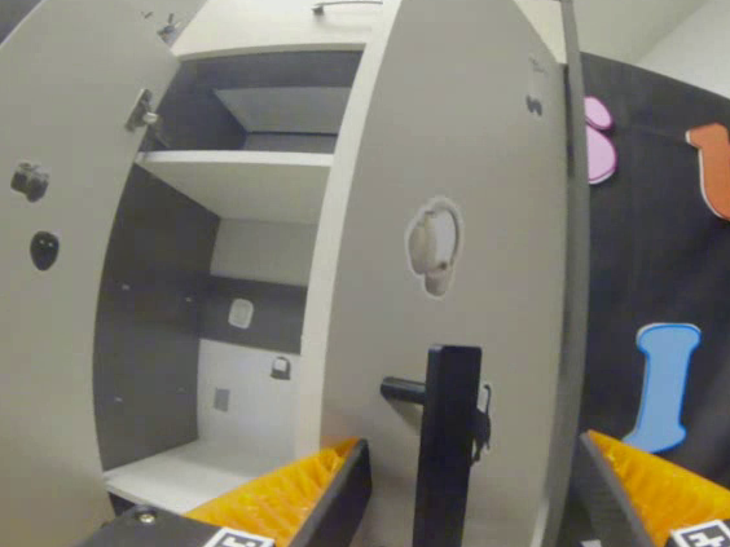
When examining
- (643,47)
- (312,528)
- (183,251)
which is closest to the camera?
(312,528)

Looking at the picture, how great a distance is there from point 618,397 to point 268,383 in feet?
2.211

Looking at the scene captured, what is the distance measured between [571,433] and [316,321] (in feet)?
0.973

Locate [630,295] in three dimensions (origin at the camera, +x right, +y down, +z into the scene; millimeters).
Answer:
(526, 53, 706)

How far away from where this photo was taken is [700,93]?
719mm

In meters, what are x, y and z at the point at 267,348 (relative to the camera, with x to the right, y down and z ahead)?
(-0.171, 0.142, 0.687)

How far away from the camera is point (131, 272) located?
46.2 cm

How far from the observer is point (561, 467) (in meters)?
0.315

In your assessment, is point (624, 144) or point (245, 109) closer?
point (245, 109)

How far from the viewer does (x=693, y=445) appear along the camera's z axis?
64.4 centimetres

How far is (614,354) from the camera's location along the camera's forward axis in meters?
0.700

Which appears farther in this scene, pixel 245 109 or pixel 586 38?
pixel 586 38

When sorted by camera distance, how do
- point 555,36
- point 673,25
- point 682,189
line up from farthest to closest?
point 673,25 > point 682,189 > point 555,36

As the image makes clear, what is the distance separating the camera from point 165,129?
1.446 ft

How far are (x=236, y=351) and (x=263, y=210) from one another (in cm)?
27.7

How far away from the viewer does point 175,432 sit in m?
0.594

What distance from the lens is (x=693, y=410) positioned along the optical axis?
2.146 feet

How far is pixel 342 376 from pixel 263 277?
1.848 feet

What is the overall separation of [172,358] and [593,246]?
793 mm

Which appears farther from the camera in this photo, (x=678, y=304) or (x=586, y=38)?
(x=586, y=38)

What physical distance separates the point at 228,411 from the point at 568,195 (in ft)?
2.177

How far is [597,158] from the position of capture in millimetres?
741

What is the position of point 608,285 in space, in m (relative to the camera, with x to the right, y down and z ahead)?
(0.476, 0.028, 0.715)
